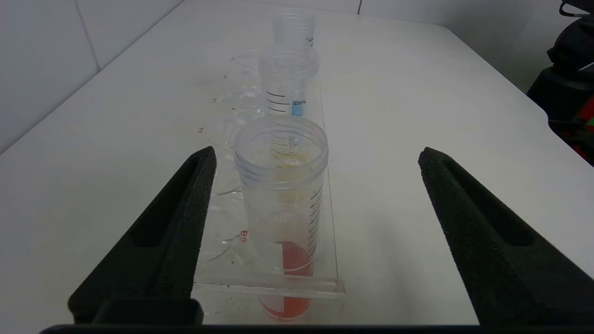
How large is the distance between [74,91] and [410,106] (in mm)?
405

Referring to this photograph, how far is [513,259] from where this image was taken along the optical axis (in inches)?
2.87

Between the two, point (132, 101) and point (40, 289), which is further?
point (132, 101)

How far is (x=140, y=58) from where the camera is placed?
41.3 centimetres

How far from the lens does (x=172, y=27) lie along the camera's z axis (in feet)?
1.696

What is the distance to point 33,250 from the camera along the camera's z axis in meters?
0.194

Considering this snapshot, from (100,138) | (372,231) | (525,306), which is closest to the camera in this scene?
(525,306)

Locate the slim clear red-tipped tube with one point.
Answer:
(283, 200)

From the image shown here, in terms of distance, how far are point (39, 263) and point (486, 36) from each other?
0.900 metres

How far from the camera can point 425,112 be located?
38.3 cm

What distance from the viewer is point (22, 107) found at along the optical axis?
0.888 feet

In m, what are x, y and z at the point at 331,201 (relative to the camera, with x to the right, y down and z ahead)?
(0.032, 0.031, 0.252)

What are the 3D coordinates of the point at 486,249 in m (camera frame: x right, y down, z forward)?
(0.053, 0.023, 0.081)

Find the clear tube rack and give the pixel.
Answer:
(269,285)

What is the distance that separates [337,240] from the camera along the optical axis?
225 mm

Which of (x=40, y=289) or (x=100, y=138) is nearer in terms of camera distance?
(x=40, y=289)

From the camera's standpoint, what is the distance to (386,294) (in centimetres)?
19.7

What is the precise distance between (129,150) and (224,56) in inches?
9.24

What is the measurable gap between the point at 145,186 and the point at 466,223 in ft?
0.759
